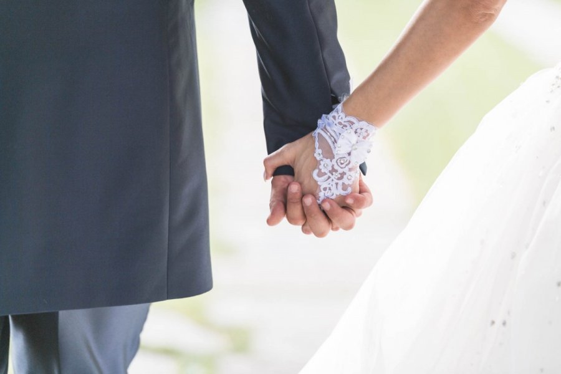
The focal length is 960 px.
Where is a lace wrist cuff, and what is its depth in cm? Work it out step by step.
Location: (340, 151)
Edge pixels: (330, 197), (341, 104)
Size in the image = √((341 - 330)² + (197 - 104)²) = 94 px
Real size ≈ 11.3 cm
Depth = focal length · real size / size in the image = 960 · 11.3 / 94 = 115.4 cm
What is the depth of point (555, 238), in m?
0.883
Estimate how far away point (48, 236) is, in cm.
99.8
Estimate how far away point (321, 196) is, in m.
1.187
